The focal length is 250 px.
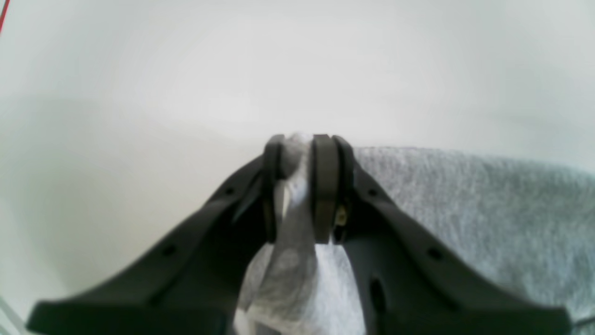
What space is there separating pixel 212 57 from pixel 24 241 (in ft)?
0.631

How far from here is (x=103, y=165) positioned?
174mm

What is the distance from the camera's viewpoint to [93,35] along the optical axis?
17.9 cm

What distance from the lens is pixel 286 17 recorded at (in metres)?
0.162

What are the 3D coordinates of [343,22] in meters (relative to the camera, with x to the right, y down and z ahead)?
(0.026, -0.093, 0.158)

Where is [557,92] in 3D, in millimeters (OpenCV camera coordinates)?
(149, -45, 145)

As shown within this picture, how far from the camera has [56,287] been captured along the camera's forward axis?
17.5 centimetres

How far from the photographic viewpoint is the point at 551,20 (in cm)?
14.6

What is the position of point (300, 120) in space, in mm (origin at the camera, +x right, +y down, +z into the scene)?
(-1, -31, 159)

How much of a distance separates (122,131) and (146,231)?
71 mm

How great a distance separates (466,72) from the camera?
0.150m

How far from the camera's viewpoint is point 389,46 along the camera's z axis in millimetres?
154

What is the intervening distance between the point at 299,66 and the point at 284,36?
0.022 metres

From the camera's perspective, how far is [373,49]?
0.155m

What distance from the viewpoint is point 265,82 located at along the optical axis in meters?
0.162

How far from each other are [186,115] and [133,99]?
0.042m

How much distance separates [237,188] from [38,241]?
0.197 meters

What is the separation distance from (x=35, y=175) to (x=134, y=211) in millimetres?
86
